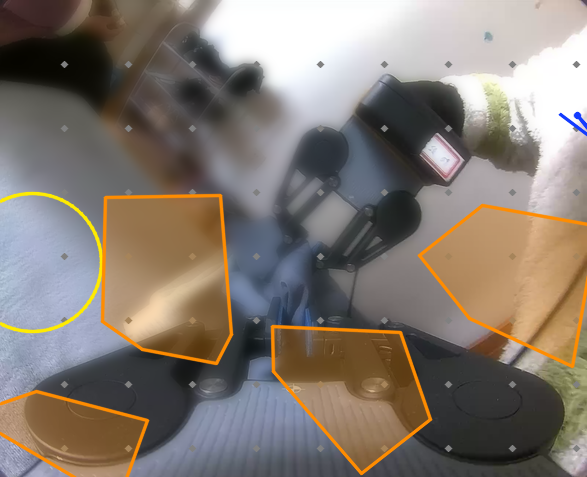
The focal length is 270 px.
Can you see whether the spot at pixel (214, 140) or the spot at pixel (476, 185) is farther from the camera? spot at pixel (214, 140)
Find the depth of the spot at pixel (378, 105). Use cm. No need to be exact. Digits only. 15
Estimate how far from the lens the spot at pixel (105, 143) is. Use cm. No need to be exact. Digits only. 33
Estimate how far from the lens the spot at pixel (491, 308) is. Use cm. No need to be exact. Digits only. 125
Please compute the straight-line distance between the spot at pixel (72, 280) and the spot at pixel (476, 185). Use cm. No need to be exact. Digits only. 136
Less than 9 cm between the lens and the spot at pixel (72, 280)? No.
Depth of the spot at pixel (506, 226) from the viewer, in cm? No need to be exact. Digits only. 106
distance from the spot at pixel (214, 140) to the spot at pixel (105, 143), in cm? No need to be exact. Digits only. 97
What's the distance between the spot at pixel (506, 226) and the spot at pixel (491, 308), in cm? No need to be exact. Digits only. 51
